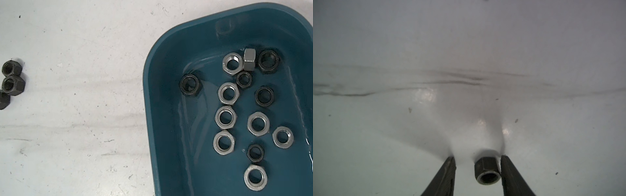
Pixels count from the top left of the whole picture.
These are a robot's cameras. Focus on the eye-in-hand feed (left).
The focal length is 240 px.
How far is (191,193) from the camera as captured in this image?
0.261 meters

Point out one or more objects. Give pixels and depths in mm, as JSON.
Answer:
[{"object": "dozen nuts", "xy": [258, 123], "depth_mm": 244}]

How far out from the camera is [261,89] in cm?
24.0

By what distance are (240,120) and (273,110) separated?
1.53 inches

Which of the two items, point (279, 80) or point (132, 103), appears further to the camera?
point (132, 103)

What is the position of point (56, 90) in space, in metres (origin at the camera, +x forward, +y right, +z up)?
(0.356, -0.128, 0.010)

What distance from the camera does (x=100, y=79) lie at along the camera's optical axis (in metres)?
0.333

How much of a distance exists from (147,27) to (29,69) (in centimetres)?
17.9

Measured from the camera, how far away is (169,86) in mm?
268

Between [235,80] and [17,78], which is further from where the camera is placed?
[17,78]

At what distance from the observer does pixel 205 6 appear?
29.3 cm

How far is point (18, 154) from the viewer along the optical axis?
0.361 meters

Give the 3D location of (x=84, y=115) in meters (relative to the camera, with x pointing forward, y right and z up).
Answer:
(0.333, -0.086, -0.021)

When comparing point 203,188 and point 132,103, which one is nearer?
point 203,188

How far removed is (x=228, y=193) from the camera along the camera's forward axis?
0.811 feet

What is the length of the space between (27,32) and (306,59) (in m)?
0.377

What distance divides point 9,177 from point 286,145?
1.142 feet

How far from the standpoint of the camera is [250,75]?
0.814ft
